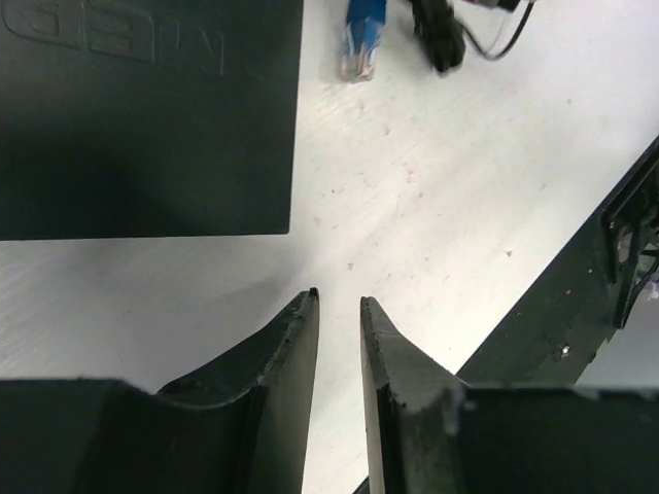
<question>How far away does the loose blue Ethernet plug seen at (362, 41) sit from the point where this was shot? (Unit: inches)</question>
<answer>Around 6.6 in</answer>
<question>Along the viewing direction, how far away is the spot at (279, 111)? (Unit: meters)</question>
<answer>Around 0.159 m</answer>
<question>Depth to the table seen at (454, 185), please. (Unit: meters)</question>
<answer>Around 0.225 m</answer>
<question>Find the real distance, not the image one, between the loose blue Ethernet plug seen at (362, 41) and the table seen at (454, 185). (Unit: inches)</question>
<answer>Around 3.5 in</answer>
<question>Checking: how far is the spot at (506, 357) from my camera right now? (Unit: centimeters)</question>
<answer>Around 28.6 cm</answer>
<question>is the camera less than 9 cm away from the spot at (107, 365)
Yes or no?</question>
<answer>No</answer>
